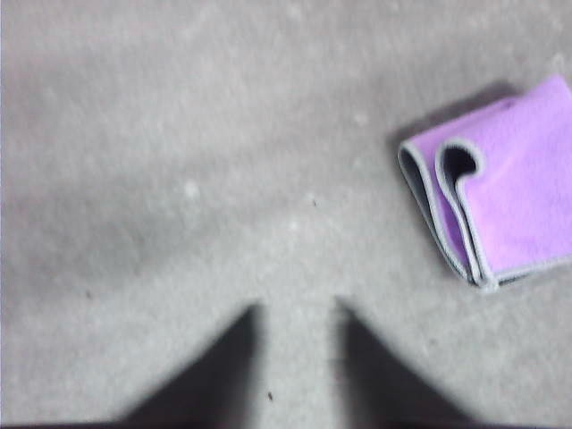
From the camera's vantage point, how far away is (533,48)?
1.058 feet

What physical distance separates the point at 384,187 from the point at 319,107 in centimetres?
7.2

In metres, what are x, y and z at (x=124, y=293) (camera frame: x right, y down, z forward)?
(-0.104, 0.048, 0.246)

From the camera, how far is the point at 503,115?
11.41 inches

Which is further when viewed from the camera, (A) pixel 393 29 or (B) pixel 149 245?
(A) pixel 393 29

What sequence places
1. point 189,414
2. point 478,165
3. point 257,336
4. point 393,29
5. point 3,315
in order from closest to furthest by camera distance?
point 189,414 → point 257,336 → point 3,315 → point 478,165 → point 393,29

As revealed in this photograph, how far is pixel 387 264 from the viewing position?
27.9 centimetres

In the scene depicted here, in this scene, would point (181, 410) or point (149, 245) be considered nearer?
point (181, 410)

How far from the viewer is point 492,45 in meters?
0.316

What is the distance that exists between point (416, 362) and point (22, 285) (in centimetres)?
24.8

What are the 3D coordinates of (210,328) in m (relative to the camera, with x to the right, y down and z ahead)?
(-0.054, 0.071, 0.252)

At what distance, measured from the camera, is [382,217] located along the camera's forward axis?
0.929 feet

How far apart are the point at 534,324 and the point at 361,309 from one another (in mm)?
131

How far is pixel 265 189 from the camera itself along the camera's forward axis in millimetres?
271

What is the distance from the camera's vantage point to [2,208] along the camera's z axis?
23.9cm

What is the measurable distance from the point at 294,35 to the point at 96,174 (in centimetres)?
16.3

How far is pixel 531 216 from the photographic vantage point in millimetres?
290

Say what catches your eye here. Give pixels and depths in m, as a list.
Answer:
- folded clothes (500, 201): 0.285 m
